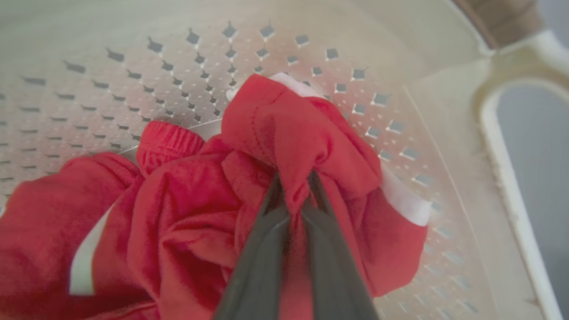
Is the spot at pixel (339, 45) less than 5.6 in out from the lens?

yes

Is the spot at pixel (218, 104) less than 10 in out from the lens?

yes

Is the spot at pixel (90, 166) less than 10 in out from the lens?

yes

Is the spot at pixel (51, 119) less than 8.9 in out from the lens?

yes

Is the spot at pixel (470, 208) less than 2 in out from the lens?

no

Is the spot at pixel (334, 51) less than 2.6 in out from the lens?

no

